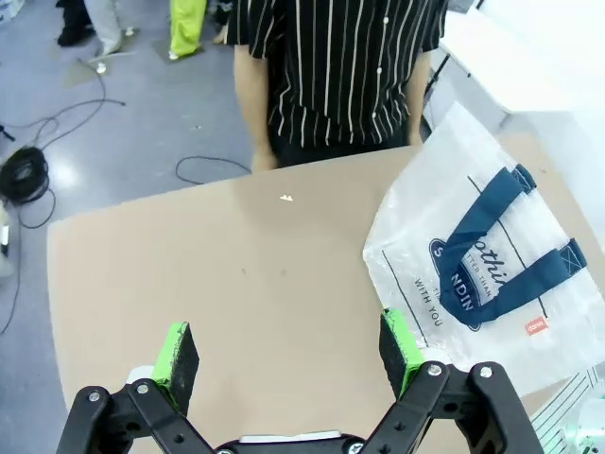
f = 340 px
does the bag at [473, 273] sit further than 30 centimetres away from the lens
yes

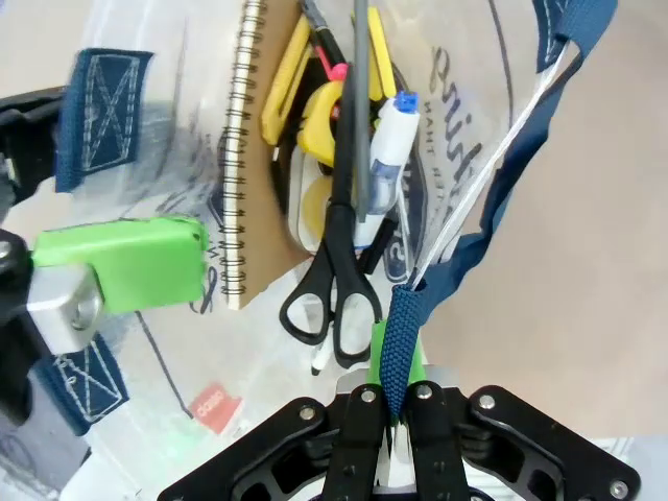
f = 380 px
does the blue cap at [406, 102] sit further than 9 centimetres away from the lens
yes

